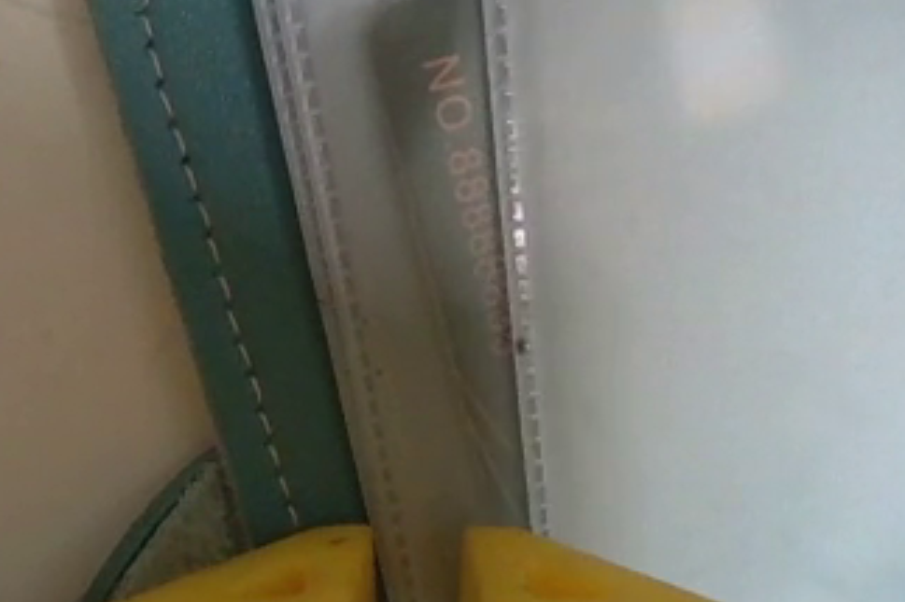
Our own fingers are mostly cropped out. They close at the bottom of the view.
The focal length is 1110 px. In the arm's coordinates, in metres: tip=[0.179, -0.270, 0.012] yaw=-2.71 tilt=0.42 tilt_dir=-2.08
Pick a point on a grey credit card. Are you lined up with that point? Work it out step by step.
Grey credit card: at (427, 49)
Where the gripper would land: (417, 578)
Offset right in the image ≈ 0.000 m
Offset up in the image ≈ 0.045 m
Image right, in the arm's axes = (cos(yaw), sin(yaw)) = (cos(-2.71), sin(-2.71)) = (-0.908, -0.418)
Image up, in the arm's axes = (-sin(yaw), cos(yaw)) = (0.418, -0.908)
Move = offset right · image right + offset up · image up = 0.000 · (-0.908, -0.418) + 0.045 · (0.418, -0.908) = (0.019, -0.041) m
Goal = tip + move = (0.179, -0.270) + (0.019, -0.041) = (0.198, -0.311) m
Distance to move = √(0.019² + (-0.041)²) = 0.045 m
Lined up (within 0.02 m)? 0.045 ≥ 0.02, so no
